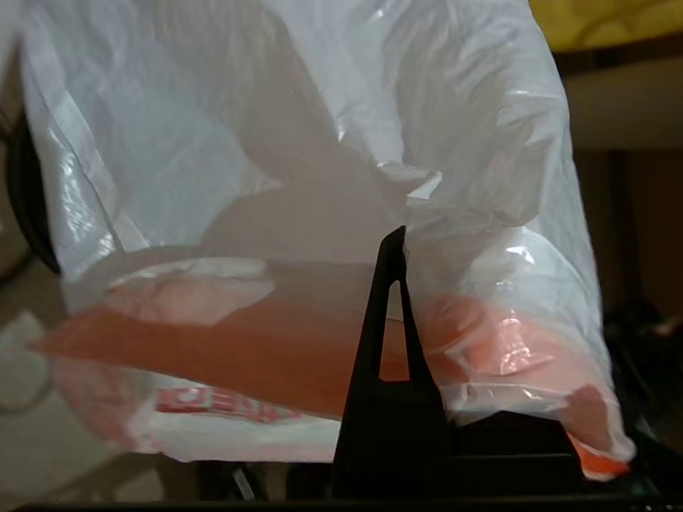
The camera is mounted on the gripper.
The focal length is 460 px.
- Find the depth of point column 107, row 456.
- I'd estimate 76.7 centimetres.
- What depth does the camera see point column 43, row 310 at?
- Close to 69.1 centimetres.
- Has point column 43, row 290 got more than 37 centimetres of space between it and the camera?
- yes
- Camera distance of point column 41, row 306?
- About 69.0 centimetres.
- Which has the lower depth value, point column 23, row 269 or point column 604, row 102?
- It looks like point column 23, row 269 is nearer.
- Let me know the depth of point column 102, row 464.
- Around 76.8 centimetres.
